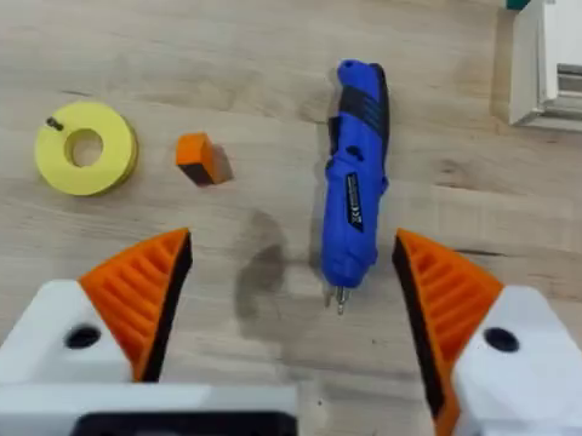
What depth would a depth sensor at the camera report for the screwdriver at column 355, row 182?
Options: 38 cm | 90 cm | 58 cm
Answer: 38 cm
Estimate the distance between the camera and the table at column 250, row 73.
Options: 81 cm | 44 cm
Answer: 44 cm
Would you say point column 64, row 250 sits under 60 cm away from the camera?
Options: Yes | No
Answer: Yes
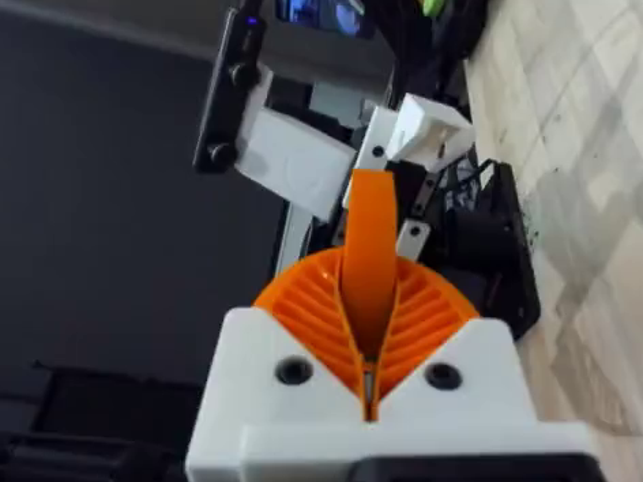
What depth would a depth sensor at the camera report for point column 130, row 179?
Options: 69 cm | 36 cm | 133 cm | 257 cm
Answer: 257 cm
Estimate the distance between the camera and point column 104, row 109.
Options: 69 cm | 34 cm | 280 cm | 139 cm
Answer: 280 cm
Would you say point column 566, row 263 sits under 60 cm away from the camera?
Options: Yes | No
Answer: Yes
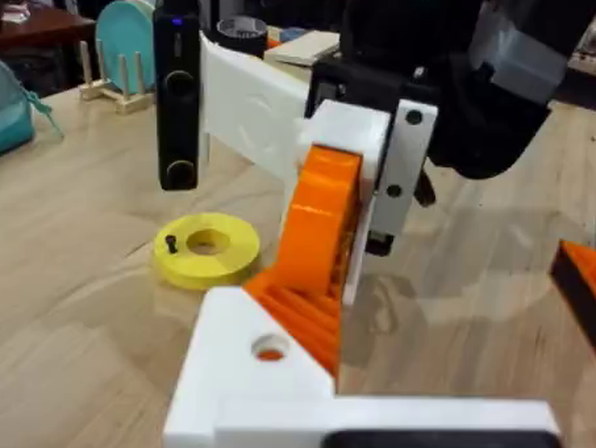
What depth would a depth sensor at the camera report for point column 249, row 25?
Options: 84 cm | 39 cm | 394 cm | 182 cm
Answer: 84 cm
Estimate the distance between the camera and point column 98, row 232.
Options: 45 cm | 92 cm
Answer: 45 cm
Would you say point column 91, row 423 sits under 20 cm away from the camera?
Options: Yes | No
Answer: No
